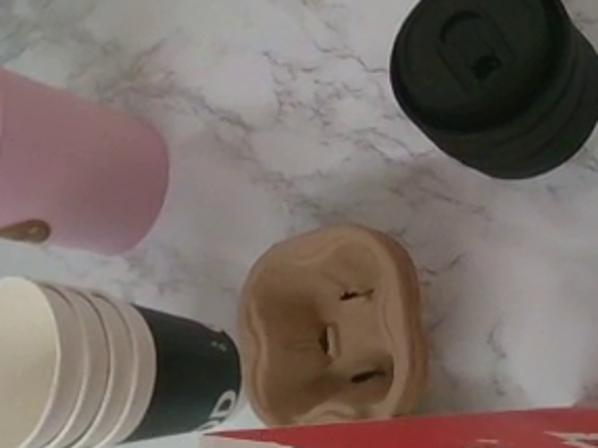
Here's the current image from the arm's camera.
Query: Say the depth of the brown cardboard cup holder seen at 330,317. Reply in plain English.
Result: Roughly 0.464 metres from the viewpoint.
